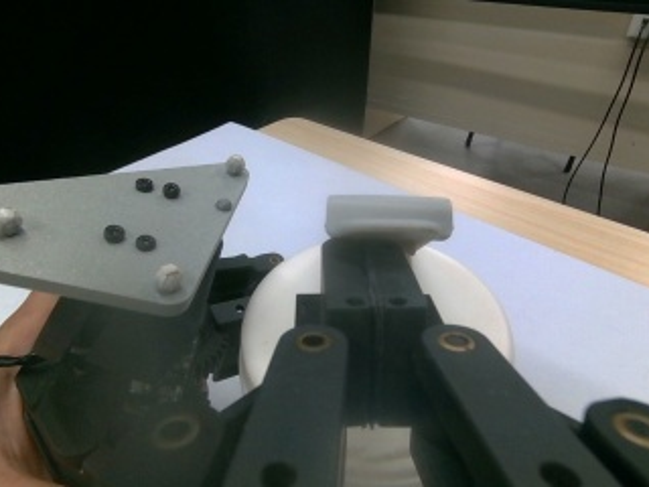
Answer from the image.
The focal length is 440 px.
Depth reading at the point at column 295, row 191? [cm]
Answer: ~40.9 cm.
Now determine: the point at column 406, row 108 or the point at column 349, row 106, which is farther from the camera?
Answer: The point at column 406, row 108.
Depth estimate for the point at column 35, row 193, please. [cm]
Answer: ~10.0 cm.
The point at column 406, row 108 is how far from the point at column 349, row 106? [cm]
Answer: ~35.6 cm.
